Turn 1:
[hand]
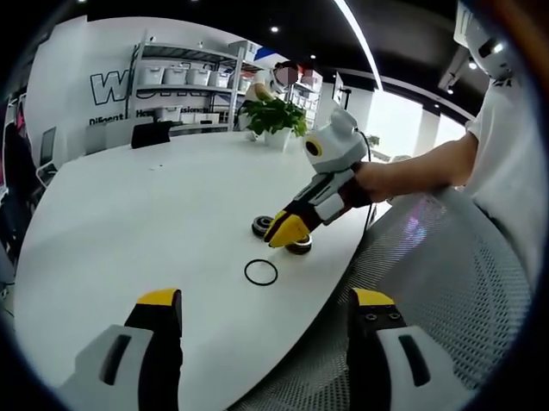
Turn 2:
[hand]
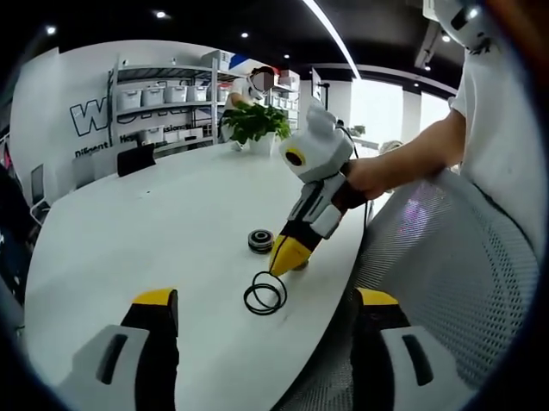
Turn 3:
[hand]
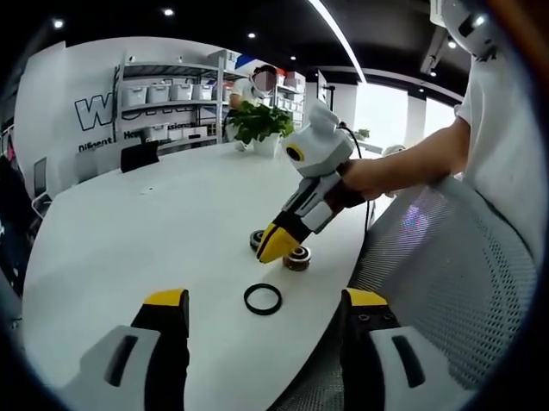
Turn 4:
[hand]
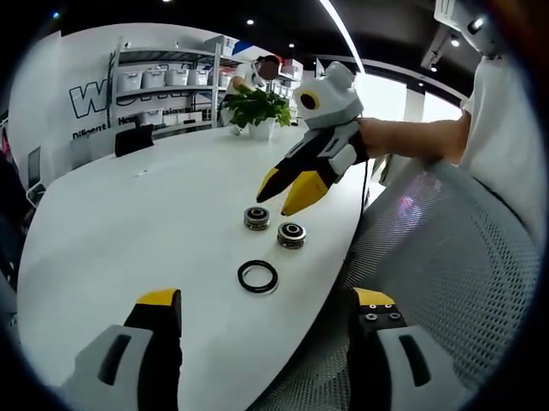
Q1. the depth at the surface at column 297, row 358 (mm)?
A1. 128 mm

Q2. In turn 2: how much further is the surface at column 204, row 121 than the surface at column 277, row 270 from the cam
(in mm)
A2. 2557 mm

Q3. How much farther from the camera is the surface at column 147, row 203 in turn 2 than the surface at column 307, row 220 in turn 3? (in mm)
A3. 225 mm

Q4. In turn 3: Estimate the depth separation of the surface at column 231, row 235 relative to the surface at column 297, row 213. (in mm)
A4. 112 mm

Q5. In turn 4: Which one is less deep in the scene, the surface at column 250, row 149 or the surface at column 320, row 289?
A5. The surface at column 320, row 289

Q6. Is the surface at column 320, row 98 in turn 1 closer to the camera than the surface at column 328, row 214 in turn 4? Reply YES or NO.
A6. NO

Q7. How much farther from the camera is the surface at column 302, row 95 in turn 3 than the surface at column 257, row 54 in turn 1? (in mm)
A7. 1774 mm

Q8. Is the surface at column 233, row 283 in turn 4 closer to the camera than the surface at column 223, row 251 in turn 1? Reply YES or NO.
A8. YES

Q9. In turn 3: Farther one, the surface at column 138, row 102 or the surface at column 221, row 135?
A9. The surface at column 221, row 135

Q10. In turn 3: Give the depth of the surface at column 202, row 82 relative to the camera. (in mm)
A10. 2411 mm

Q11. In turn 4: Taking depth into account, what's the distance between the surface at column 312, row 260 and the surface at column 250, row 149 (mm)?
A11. 604 mm

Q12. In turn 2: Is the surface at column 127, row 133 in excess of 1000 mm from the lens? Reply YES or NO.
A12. YES

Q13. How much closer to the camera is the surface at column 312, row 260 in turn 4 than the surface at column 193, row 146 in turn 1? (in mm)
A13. 545 mm

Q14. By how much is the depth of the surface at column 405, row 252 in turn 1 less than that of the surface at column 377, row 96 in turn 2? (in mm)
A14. 3994 mm

